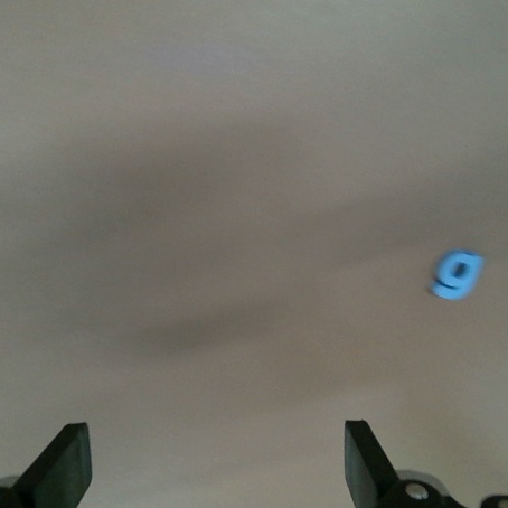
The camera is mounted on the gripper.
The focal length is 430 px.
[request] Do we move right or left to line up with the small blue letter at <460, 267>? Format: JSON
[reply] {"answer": "right"}
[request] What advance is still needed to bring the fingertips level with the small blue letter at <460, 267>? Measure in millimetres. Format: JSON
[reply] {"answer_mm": 119}
